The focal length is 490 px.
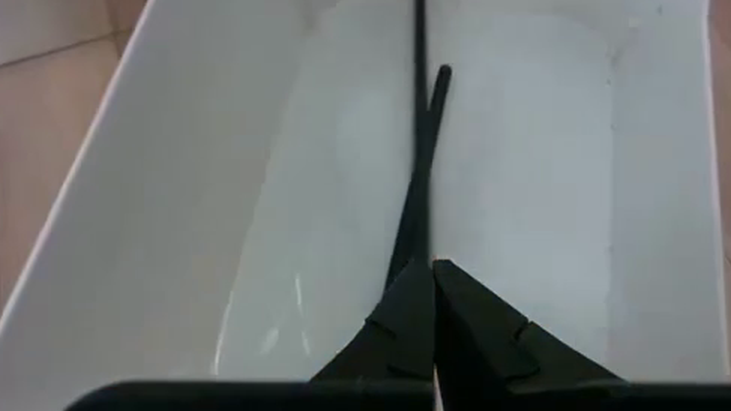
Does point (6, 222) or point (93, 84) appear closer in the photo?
point (6, 222)

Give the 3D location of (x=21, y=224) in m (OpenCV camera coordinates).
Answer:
(-0.132, 0.007, 0.192)

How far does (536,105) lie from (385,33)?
0.070 meters

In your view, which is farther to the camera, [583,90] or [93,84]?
[93,84]

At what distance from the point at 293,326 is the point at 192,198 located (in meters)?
0.054

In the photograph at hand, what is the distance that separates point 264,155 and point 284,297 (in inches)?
2.13

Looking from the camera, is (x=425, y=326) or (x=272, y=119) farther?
(x=272, y=119)

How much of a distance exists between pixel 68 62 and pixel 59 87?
13 mm

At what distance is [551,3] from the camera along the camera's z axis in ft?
0.632

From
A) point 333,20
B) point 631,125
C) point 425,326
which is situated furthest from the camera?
point 333,20

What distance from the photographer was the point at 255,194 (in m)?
0.180

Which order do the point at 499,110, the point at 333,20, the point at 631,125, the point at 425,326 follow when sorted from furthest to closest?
1. the point at 333,20
2. the point at 499,110
3. the point at 631,125
4. the point at 425,326

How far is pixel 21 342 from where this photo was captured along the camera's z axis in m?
0.092

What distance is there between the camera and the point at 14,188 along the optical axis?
0.198 meters

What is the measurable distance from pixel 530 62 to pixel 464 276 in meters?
0.129

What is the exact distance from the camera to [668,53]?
0.148 meters

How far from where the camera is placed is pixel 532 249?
16.6 cm

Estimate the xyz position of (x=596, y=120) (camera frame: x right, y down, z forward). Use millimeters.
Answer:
(89, -32, 180)

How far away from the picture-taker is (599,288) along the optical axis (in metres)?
0.158

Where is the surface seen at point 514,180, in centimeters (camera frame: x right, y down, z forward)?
(5.4, -0.9, 17.5)

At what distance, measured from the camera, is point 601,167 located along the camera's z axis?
0.174m

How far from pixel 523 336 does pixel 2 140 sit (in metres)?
0.225

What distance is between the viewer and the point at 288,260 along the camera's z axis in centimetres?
17.3
